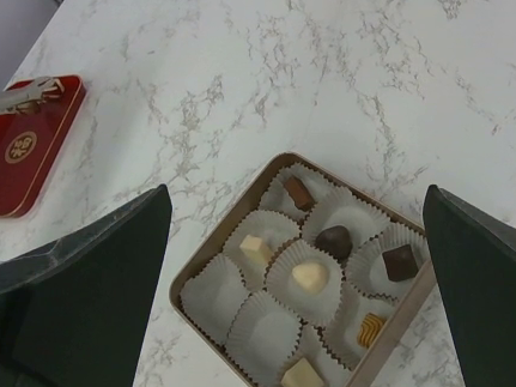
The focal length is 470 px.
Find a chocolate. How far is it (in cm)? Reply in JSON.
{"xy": [400, 260], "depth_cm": 41.4}
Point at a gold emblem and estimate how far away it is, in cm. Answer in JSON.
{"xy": [19, 149], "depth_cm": 69.7}
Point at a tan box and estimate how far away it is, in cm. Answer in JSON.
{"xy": [396, 325], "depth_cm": 36.9}
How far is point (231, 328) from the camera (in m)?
0.418
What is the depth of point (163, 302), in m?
0.487
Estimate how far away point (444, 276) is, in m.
0.129
